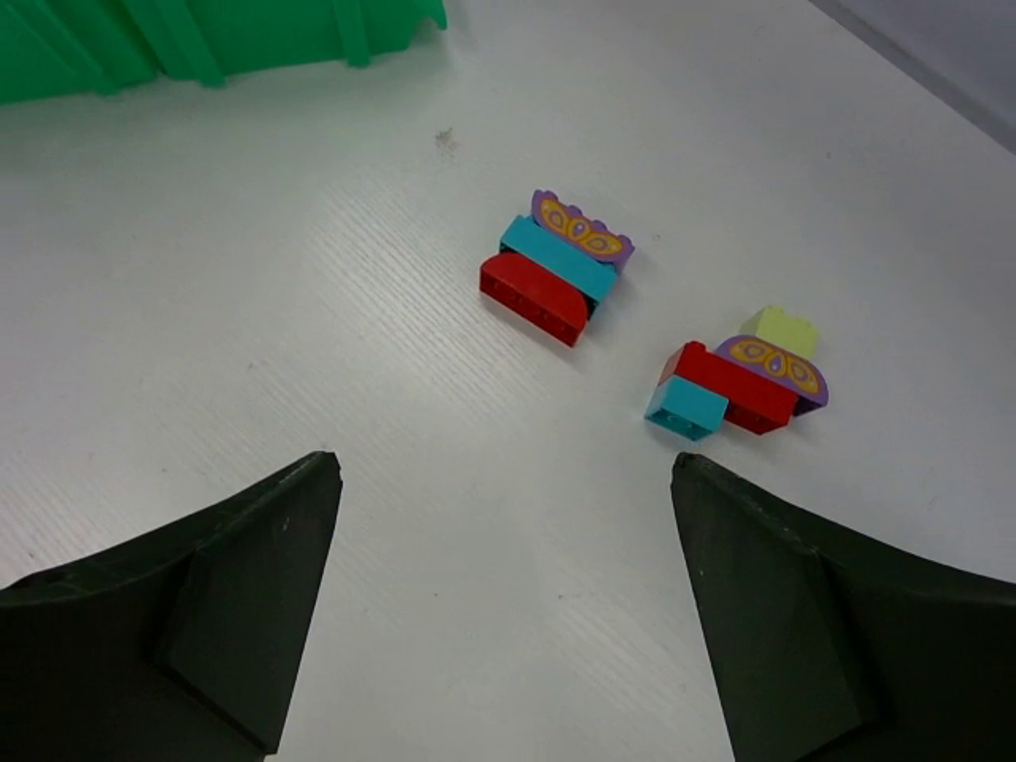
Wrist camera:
Q: I need the width of the cyan lego @ <686, 408>. I need it in mm. Use a full sentence.
A: The cyan lego @ <686, 408> is approximately 35 mm in width.
Q: the depth at the cyan lego @ <686, 408> in mm? Use a full sentence.
A: The depth of the cyan lego @ <686, 408> is 314 mm.
